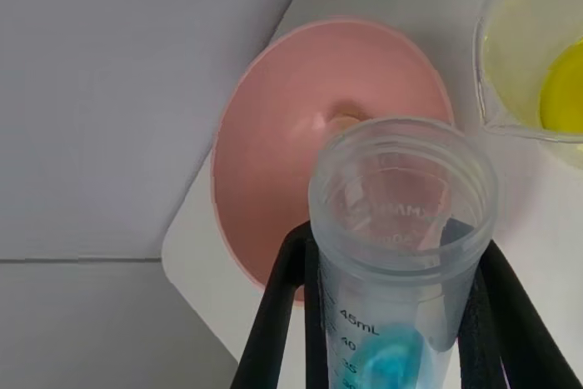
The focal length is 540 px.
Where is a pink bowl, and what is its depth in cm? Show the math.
Pixel: (342, 70)
Endpoints: (215, 210), (409, 41)
Size in pixels = √((409 − 215)² + (210 − 41)²) = 257 px
Real size ≈ 14.2 cm
Depth = focal length × real size / size in pixels = 540 × 14.2 / 257 = 29.8 cm
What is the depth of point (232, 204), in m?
0.319
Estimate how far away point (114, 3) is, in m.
0.290
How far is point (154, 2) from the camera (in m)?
0.305
